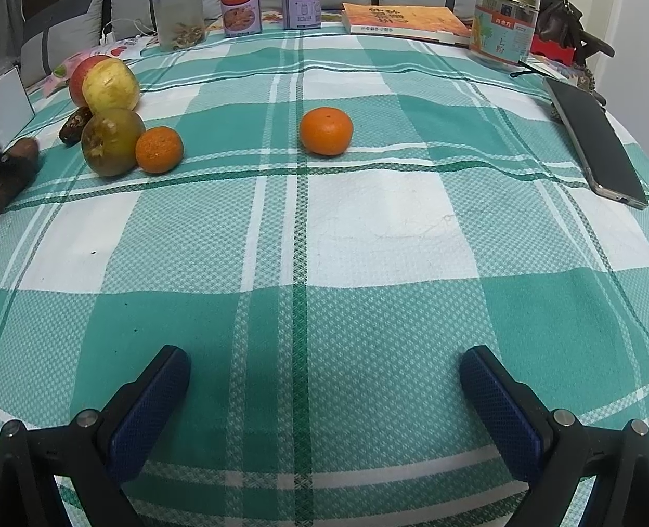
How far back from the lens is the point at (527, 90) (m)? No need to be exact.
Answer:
Estimated at 0.29 m.
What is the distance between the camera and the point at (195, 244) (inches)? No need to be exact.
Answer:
6 in from the camera.
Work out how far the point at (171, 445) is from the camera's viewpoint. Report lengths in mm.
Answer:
I'd say 90 mm.
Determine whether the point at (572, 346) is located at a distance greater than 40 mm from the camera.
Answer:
Yes.
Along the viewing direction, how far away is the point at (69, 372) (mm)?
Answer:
Maybe 102 mm.
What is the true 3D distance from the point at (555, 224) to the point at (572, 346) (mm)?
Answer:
My estimate is 78 mm.
